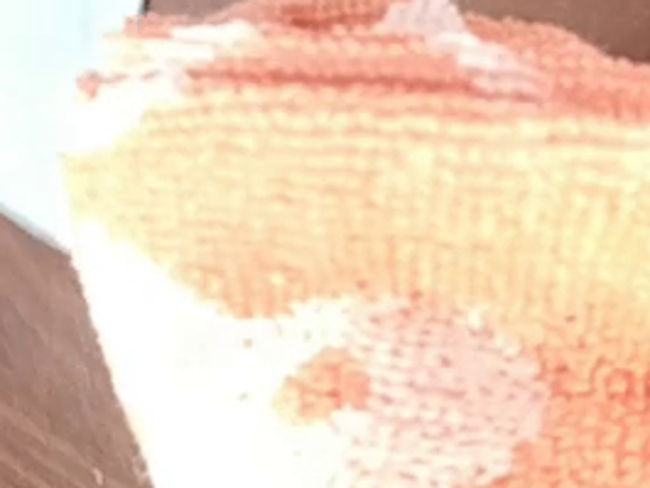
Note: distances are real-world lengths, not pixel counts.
direct distance the spot at pixel 273,204–the spot at pixel 72,354: 22 centimetres.
the spot at pixel 55,408 distance to camera: 28 centimetres.
the spot at pixel 89,359 observed depth: 26 centimetres.
